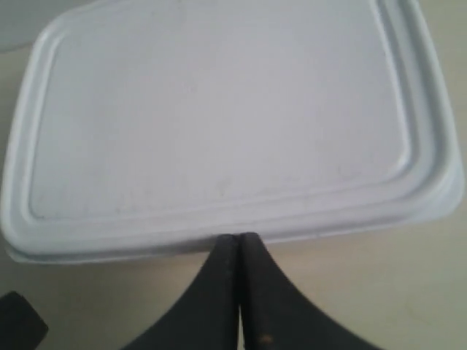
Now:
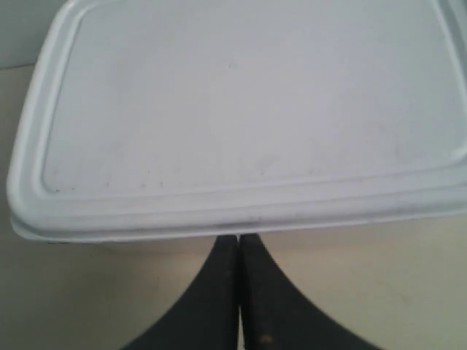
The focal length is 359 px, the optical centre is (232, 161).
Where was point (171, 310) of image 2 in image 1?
on the gripper
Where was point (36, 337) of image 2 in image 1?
[52, 273]
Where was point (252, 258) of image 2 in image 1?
on the gripper
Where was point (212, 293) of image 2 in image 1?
on the gripper
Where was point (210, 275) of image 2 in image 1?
on the gripper
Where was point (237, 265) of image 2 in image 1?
on the gripper
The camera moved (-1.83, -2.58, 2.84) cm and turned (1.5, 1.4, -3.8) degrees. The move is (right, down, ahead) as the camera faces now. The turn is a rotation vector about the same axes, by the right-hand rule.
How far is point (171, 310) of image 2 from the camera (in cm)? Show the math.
In image 1: it moves with the camera, so can't triangulate
Estimated depth ≈ 7.5 cm
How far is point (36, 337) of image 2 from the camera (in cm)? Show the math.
In image 1: (52, 273)
Lens distortion: small
Without the rotation = (52, 273) rotated by (-1.5, -1.4, 3.8) degrees = (32, 272)
Parallax in y = 272 - 337 = -65 px
Pixels from centre = 272 - 161 = 111 px
Depth = (focal length · move down - pixels from centre · move ahead) / parallax = (359 · (-2.58) - 111 · 2.84) / (-65) = (-926.22 - 315.24) / (-65) = -1241.46 / (-65) = 19.1 cm
